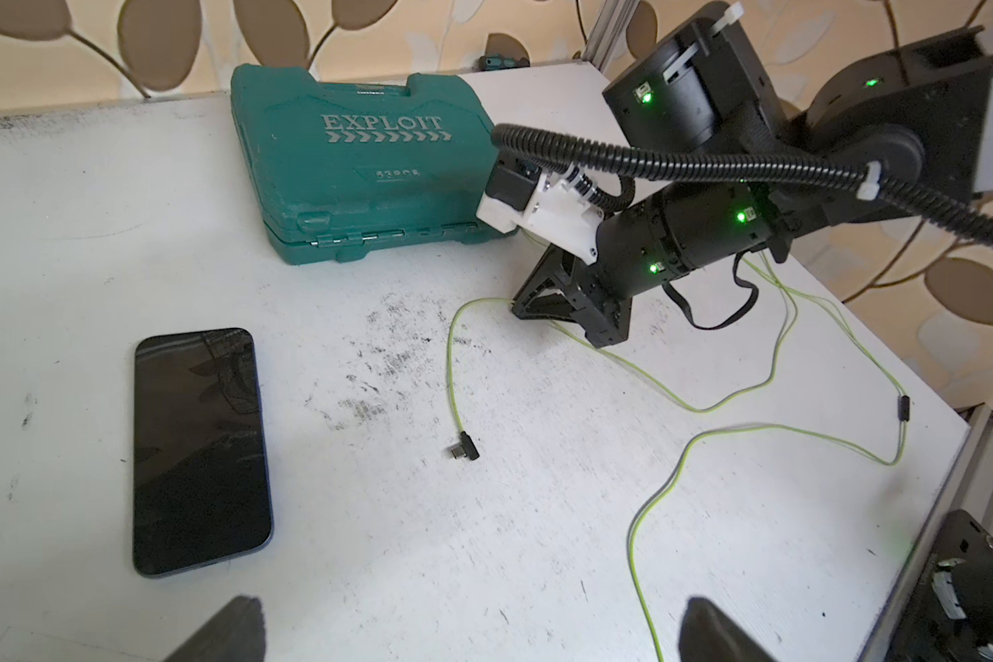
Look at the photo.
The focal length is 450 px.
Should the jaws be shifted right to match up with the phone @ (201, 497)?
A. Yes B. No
B
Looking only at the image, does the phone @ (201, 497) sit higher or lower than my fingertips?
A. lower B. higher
B
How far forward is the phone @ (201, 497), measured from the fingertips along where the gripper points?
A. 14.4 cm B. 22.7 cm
A
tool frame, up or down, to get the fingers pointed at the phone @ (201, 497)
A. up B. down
B
